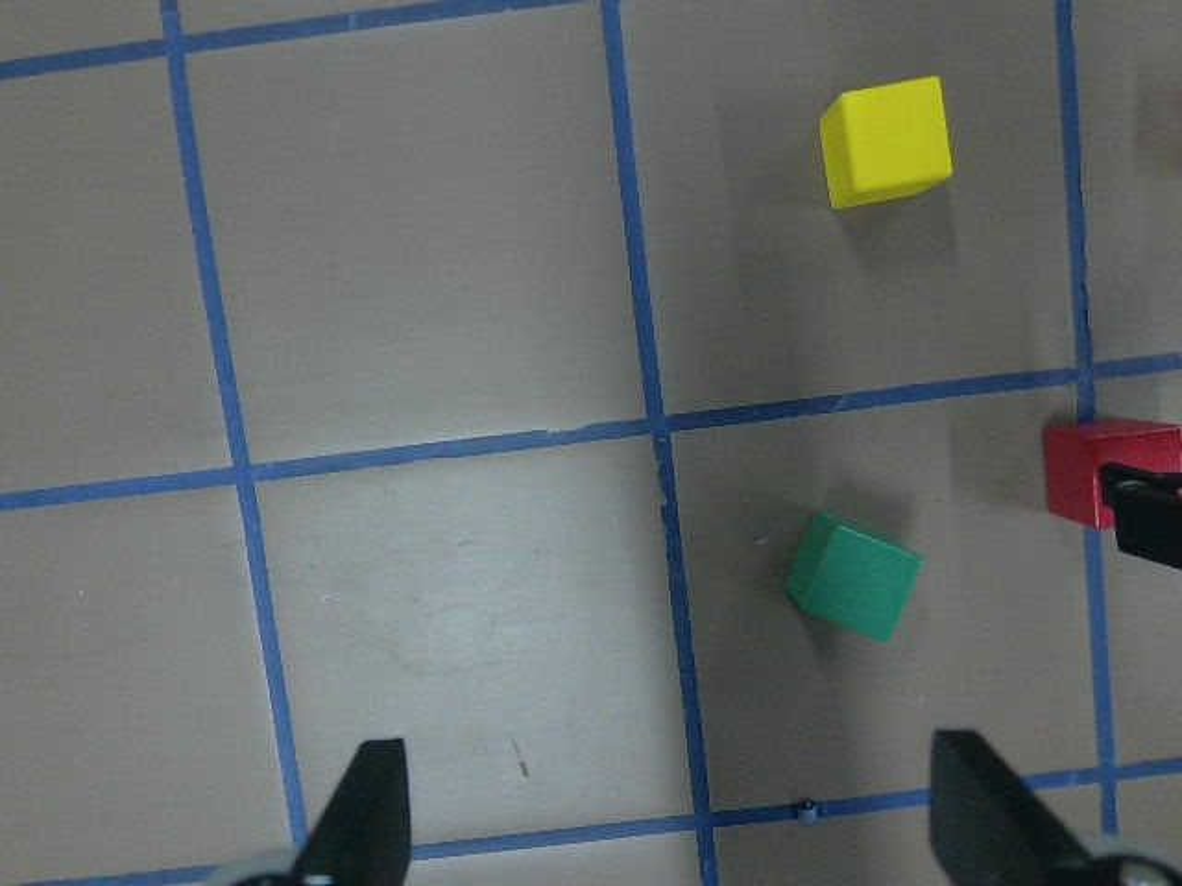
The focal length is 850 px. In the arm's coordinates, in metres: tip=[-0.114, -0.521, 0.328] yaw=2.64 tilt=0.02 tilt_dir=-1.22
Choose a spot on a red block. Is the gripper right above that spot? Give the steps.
Red block: pixel (1077, 451)
Where the gripper would land: (625, 491)
Offset right in the image ≈ 0.238 m
Offset up in the image ≈ 0.026 m
Image right, in the arm's axes = (cos(yaw), sin(yaw)) = (cos(2.64), sin(2.64)) = (-0.877, 0.481)
Image up, in the arm's axes = (-sin(yaw), cos(yaw)) = (-0.481, -0.877)
Move = offset right × image right + offset up × image up = 0.238 × (-0.877, 0.481) + 0.026 × (-0.481, -0.877) = (-0.221, 0.092) m
Target = tip + move = (-0.114, -0.521) + (-0.221, 0.092) = (-0.335, -0.429) m
Length of the move = √((-0.221)² + 0.092²) = 0.239 m
Lined up (within 0.02 m)? 0.239 ≥ 0.02, so no
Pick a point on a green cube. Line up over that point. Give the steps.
Green cube: pixel (852, 580)
Where the gripper would land: (625, 491)
Offset right in the image ≈ 0.119 m
Offset up in the image ≈ -0.042 m
Image right, in the arm's axes = (cos(yaw), sin(yaw)) = (cos(2.64), sin(2.64)) = (-0.877, 0.481)
Image up, in the arm's axes = (-sin(yaw), cos(yaw)) = (-0.481, -0.877)
Move = offset right × image right + offset up × image up = 0.119 × (-0.877, 0.481) + (-0.042) × (-0.481, -0.877) = (-0.084, 0.094) m
Target = tip + move = (-0.114, -0.521) + (-0.084, 0.094) = (-0.198, -0.427) m
Length of the move = √((-0.084)² + 0.094²) = 0.126 m
Already lined up (within 0.02 m)? 0.126 ≥ 0.02, so no
